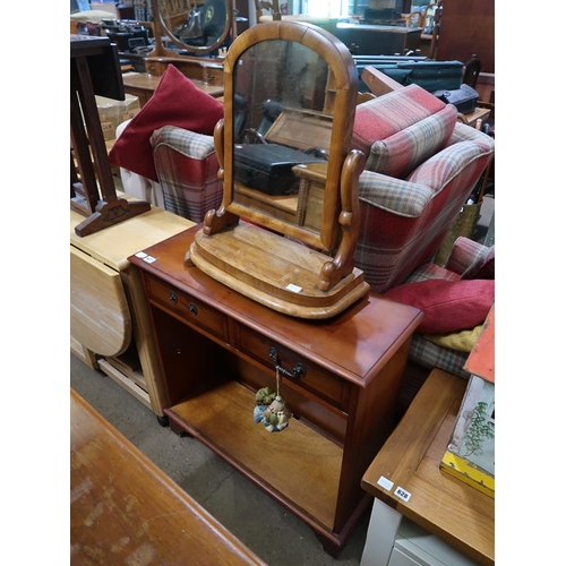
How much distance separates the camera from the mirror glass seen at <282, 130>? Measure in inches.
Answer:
60.6 inches
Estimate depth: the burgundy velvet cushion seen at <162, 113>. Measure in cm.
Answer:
196.0 centimetres
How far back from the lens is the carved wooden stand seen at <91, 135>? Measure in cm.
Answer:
183.6 centimetres
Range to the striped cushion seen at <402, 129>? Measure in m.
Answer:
1.868 metres
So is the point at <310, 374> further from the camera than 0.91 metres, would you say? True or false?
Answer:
true
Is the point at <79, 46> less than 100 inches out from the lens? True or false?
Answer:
true
